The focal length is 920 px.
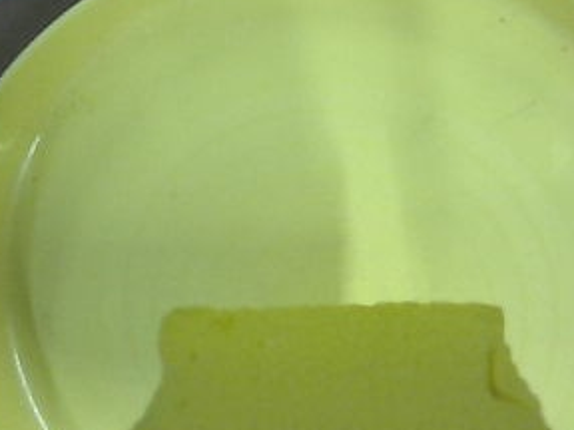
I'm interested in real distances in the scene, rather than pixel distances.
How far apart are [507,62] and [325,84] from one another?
1.66 inches

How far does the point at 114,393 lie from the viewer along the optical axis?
0.252m

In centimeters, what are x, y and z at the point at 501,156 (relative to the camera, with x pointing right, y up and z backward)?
(5.1, 1.4, -21.9)

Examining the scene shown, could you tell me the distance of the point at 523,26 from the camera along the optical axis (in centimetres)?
20.8

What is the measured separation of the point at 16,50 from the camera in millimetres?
229

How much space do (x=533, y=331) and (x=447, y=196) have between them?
41 millimetres

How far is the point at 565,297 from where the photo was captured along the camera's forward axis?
23.0cm

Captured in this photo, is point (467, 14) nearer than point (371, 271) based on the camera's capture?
Yes

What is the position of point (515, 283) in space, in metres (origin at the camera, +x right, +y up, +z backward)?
(0.056, -0.017, -0.231)

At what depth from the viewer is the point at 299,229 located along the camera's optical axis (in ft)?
0.761

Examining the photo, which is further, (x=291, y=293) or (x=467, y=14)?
(x=291, y=293)

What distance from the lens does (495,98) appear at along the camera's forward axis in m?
0.215

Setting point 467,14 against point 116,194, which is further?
point 116,194

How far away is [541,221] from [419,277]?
32 millimetres

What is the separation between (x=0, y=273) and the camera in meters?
0.241

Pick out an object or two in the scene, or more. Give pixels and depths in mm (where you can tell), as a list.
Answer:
- yellow block (347, 427)
- bright yellow plate (359, 132): 221 mm

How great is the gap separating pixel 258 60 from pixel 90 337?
8.7cm

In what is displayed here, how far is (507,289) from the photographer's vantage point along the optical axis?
0.232m
